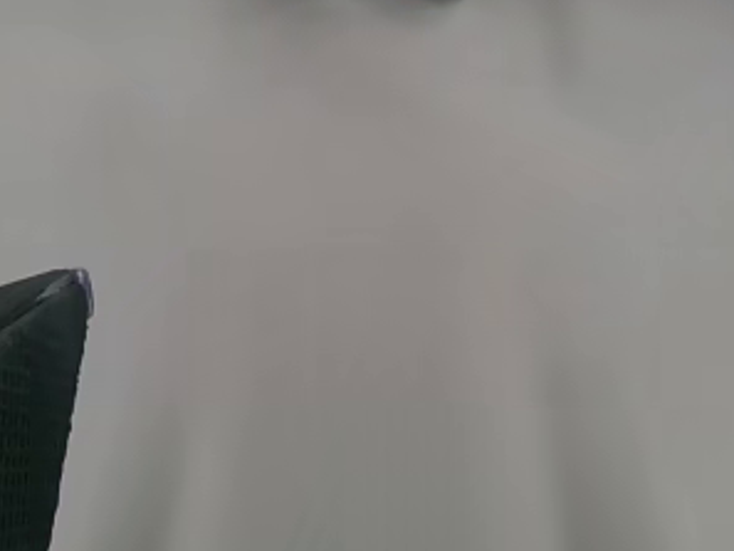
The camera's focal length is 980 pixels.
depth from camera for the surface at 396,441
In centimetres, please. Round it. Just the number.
20
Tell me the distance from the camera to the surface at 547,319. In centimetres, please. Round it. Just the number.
22
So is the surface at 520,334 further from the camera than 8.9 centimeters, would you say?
yes
